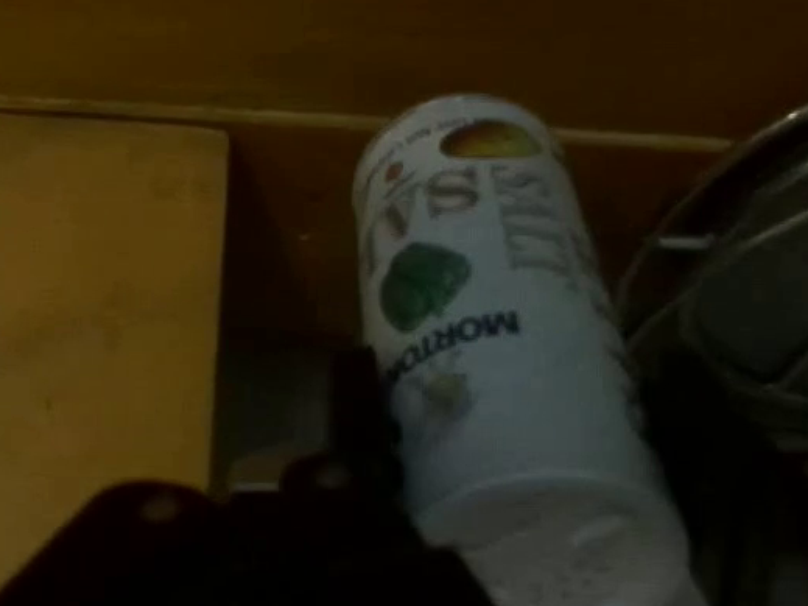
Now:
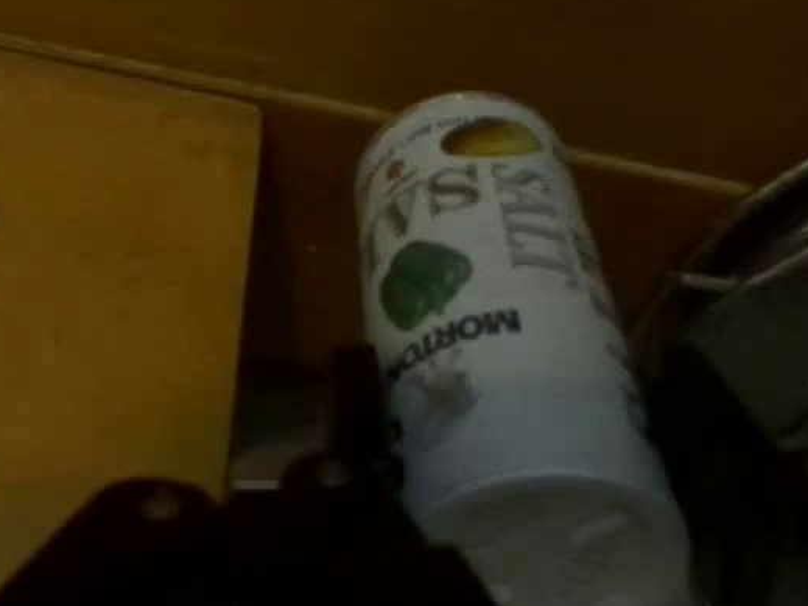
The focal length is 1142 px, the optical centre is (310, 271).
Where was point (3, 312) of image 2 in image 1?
out of view
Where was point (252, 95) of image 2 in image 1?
[217, 119]
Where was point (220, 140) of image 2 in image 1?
[188, 175]
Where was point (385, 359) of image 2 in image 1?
on the gripper
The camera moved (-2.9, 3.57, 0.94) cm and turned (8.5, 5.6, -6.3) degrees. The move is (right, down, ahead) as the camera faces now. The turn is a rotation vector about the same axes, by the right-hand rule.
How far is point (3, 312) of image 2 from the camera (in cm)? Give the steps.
Same point in image 1: out of view, so can't triangulate
Estimated depth ≈ 18.1 cm
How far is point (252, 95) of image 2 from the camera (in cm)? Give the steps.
Same point in image 1: (217, 119)
Lens distortion: small
With the camera's turn undone = (217, 119) rotated by (-8.5, -5.6, 6.3) degrees = (113, 273)
Shift in y = 273 - 95 = 178 px
Pixels from centre = 273 - 271 = 2 px
Depth = (focal length × move down - pixels from centre × move ahead) / shift = (1142 × 3.57 - 2 × 0.94) / 178 = (4076.94 - 1.88) / 178 = 4075.06 / 178 = 22.9 cm
